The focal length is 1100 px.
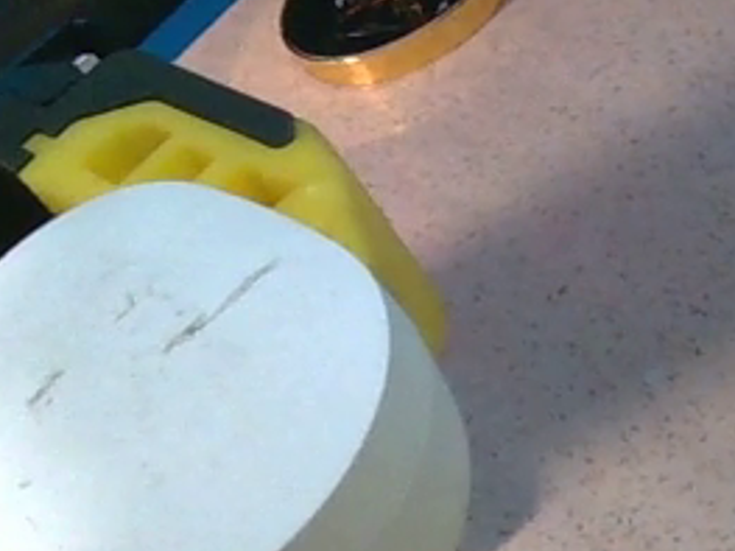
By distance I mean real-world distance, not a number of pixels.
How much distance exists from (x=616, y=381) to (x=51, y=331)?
34.2 cm

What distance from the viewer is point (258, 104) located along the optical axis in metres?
0.146

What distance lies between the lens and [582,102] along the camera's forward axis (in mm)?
530

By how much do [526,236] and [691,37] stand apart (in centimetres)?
13.2

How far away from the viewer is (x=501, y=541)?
40.4cm

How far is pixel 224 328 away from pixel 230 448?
0.041ft

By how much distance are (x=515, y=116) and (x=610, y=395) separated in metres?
0.182

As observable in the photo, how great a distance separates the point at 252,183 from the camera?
0.449 feet

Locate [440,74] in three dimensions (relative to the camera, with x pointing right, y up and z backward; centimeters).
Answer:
(4.1, 11.1, -60.1)

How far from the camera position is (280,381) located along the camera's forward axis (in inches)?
3.57

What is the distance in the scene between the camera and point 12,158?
154mm

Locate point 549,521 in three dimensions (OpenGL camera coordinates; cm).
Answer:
(6.7, -9.0, -39.9)

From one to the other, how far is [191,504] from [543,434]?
1.147 ft

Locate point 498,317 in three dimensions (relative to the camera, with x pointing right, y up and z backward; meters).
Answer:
(0.058, -0.018, -0.471)

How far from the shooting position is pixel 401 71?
24.17 inches

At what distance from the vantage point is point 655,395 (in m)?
0.408

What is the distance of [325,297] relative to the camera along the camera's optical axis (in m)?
0.095

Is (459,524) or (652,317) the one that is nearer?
(459,524)

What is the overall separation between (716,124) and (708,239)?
0.066 m
